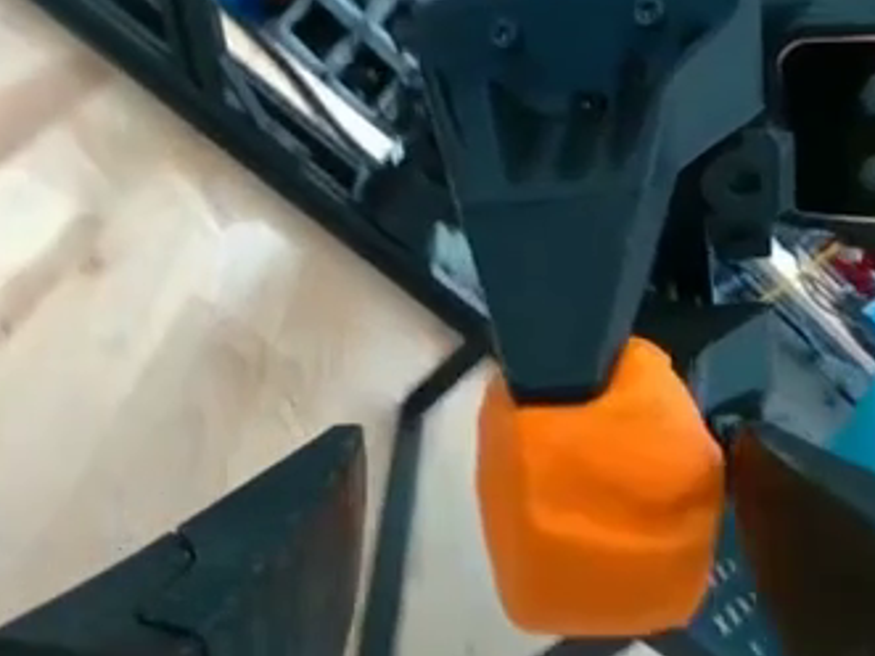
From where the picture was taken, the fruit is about 10.7 cm away.
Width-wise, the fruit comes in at 3.2 cm.
